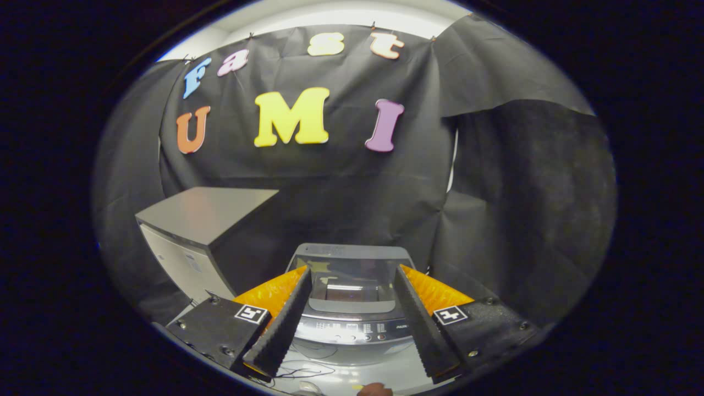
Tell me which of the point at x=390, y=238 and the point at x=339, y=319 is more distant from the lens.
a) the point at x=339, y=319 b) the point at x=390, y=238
b) the point at x=390, y=238
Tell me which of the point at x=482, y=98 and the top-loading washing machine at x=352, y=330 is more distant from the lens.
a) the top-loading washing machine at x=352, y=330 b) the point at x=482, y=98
b) the point at x=482, y=98
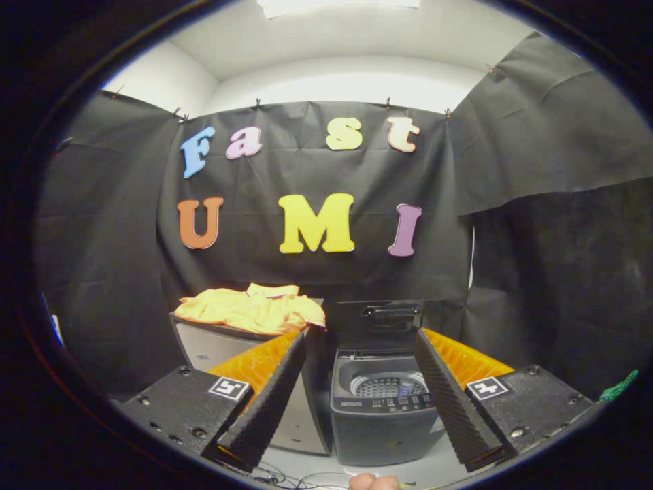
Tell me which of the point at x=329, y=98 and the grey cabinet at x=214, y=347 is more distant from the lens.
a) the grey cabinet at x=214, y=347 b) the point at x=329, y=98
b) the point at x=329, y=98
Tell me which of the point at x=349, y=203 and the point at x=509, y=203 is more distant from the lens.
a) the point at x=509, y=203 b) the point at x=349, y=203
b) the point at x=349, y=203
